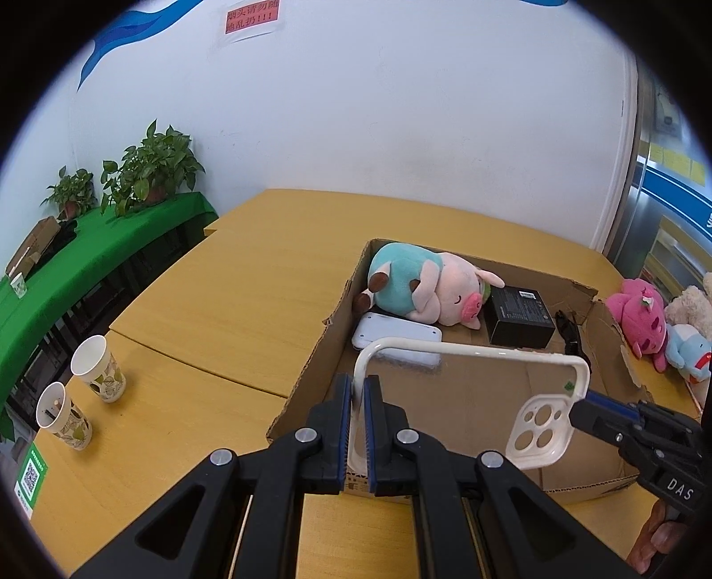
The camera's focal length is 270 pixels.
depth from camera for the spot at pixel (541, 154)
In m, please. Close to 0.642 m.
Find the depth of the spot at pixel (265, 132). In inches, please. That's 31.2 in.
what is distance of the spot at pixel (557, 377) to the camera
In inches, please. About 12.1 in.
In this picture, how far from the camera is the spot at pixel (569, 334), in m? 0.357 m or so.
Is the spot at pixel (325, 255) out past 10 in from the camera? Yes.
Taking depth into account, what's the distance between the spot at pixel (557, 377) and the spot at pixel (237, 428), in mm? Approximately 422 mm.
